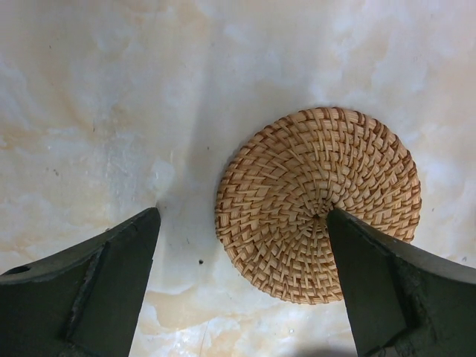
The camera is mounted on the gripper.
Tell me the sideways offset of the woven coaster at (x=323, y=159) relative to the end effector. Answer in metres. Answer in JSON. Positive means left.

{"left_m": -0.039}

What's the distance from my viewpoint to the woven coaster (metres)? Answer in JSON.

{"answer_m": 0.142}

